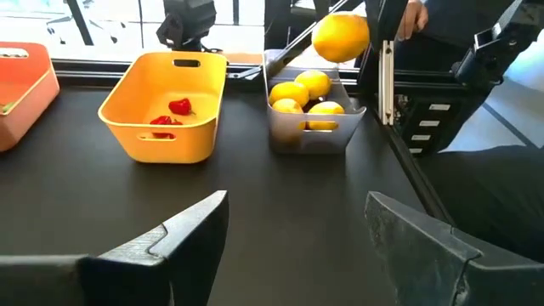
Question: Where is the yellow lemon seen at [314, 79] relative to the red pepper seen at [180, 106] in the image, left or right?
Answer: right

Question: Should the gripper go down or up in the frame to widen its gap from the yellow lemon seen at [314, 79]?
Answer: down

